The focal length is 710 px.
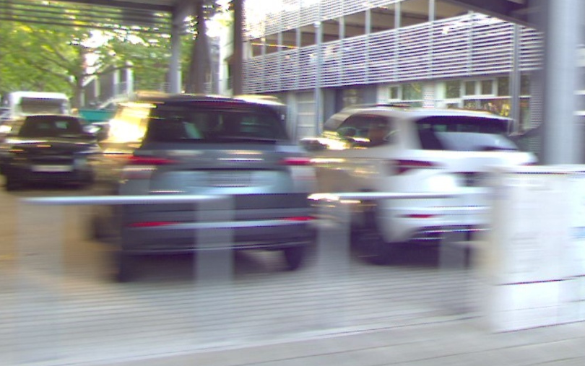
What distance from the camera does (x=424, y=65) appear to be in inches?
1106

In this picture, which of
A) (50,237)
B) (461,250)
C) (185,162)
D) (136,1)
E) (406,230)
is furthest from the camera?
(136,1)

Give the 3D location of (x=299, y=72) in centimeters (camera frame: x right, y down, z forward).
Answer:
(45, -570, 3881)

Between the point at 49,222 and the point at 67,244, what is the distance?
6.45 feet

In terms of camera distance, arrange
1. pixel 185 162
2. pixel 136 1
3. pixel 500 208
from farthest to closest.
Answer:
pixel 136 1
pixel 185 162
pixel 500 208

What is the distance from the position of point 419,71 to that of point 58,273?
75.0 feet

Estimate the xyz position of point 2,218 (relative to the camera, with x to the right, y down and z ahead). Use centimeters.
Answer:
(-367, 44, 1039)

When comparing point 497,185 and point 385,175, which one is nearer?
point 497,185

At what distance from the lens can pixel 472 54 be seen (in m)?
24.5

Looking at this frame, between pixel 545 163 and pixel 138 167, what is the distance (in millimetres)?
3254

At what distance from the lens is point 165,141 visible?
233 inches

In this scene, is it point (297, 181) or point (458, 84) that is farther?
point (458, 84)

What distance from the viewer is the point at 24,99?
39.2m

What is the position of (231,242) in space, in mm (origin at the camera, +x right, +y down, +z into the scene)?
(-486, 488, 6293)

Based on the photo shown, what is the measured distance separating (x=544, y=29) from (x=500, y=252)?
7.27 ft

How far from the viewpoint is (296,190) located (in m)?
6.24

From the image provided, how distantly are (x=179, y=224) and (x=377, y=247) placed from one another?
6.30ft

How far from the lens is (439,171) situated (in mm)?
6677

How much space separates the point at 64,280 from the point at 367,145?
2988 mm

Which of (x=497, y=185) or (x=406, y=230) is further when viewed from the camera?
(x=406, y=230)

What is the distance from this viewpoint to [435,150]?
21.9 ft

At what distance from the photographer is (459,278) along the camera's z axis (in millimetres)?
6305

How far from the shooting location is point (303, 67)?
3787 centimetres
